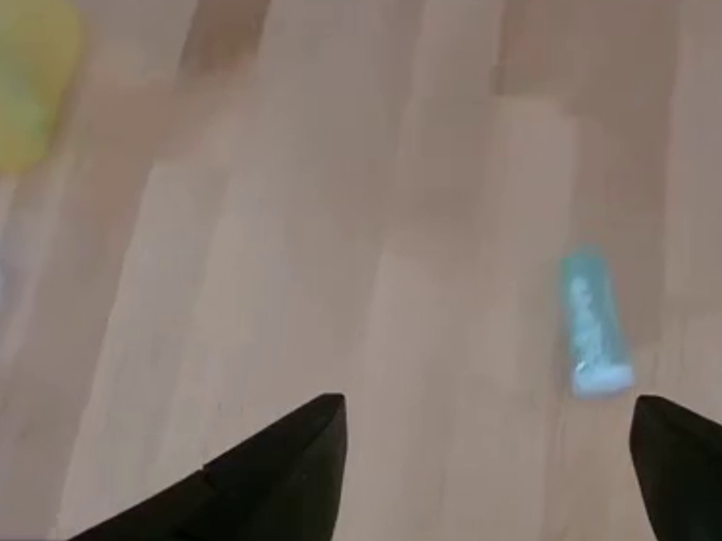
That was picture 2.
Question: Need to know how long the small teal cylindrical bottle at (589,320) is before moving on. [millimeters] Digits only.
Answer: 73

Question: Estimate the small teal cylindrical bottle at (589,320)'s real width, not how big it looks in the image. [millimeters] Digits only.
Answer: 24

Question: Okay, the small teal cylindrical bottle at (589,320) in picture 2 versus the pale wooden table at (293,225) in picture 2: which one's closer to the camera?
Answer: small teal cylindrical bottle

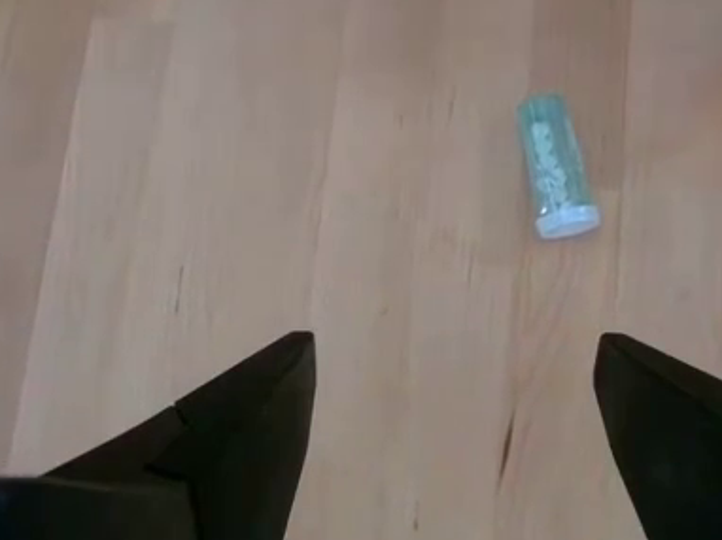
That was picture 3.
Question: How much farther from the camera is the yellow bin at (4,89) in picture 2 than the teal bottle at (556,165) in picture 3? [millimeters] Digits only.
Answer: 54

